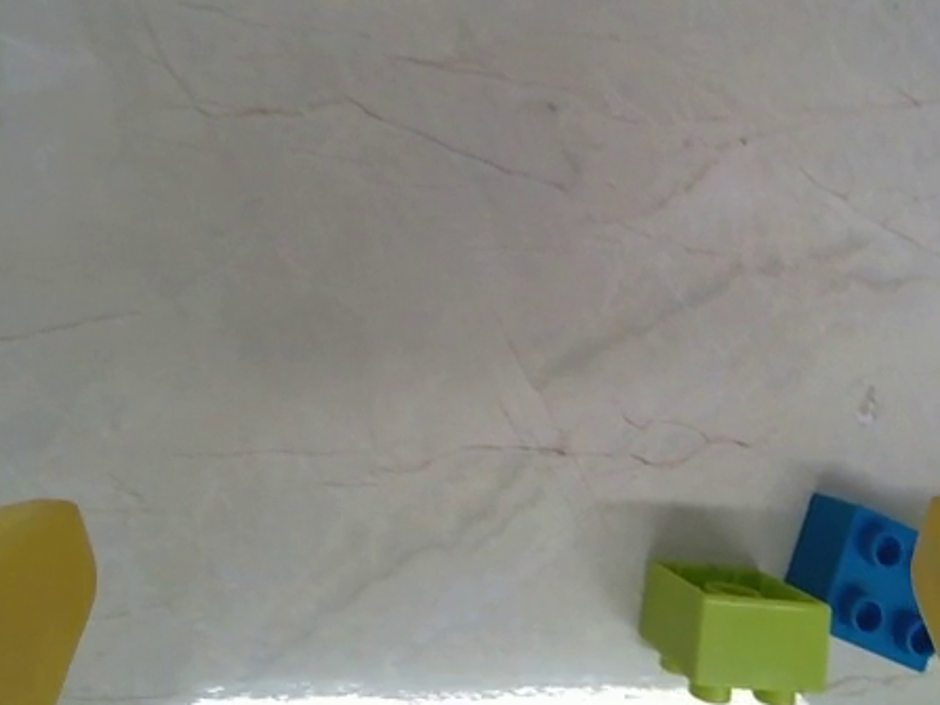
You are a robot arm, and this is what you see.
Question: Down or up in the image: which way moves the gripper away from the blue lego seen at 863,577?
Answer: up

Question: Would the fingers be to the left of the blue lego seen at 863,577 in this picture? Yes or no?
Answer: Yes.

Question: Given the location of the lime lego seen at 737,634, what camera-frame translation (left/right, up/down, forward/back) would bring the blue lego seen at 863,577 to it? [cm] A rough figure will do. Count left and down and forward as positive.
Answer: (+4, +0, -2)

